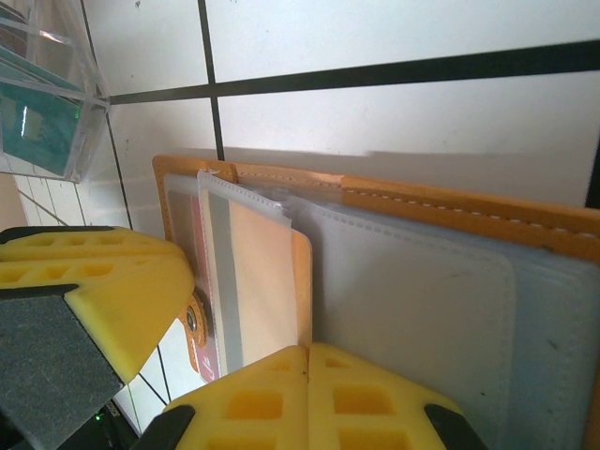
Based on this wrist cam shot, is the tan card at pixel [258, 272] left of where the TCP is now?
=> yes
Along the approach direction, how far is the tan card at pixel [258, 272] past the fingertips in centimetres? Number only.
=> 1.9
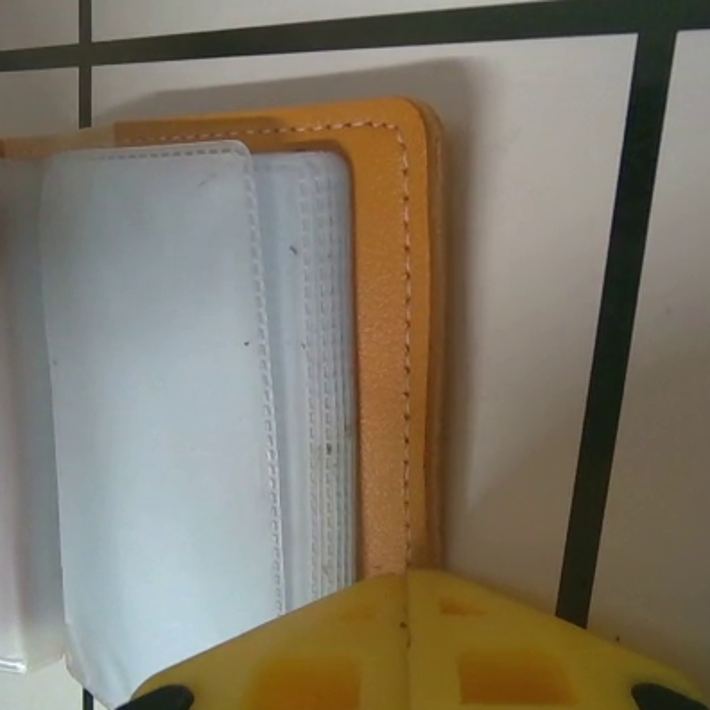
Along the approach direction, how far is the stitched orange cover at pixel [391, 343] past the fingertips in centimetres? Number only.
=> 0.9
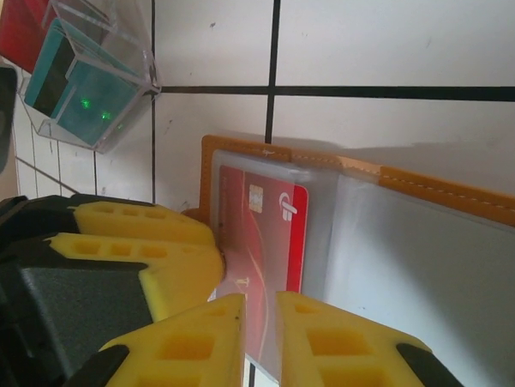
Along the approach direction, how far is the red card at pixel [266, 224] past the fingertips in centimetres? Number only.
=> 4.7
